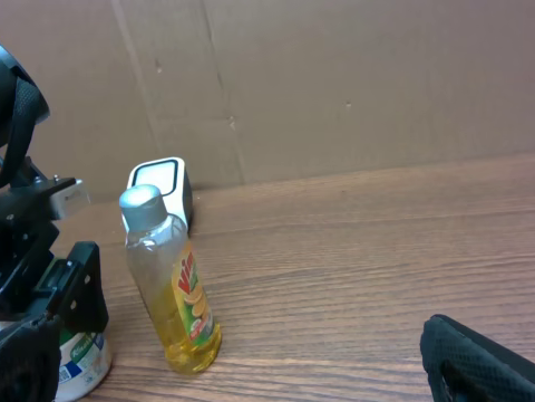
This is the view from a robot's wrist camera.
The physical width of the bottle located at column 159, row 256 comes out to 46 mm.
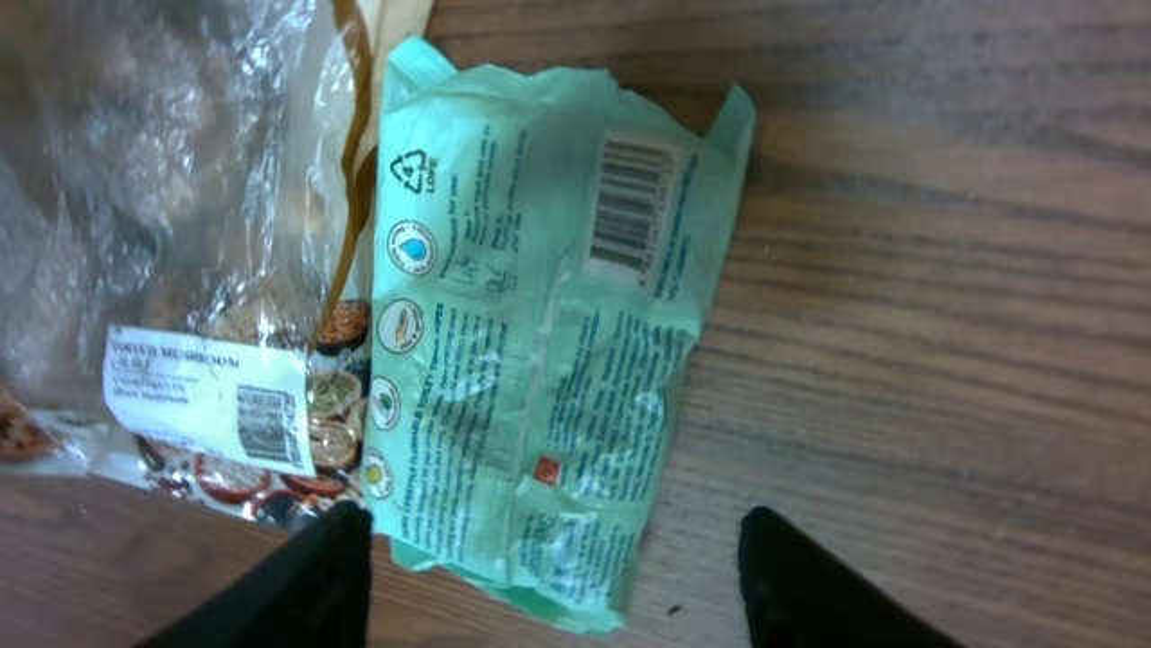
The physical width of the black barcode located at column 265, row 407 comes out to 14 mm.
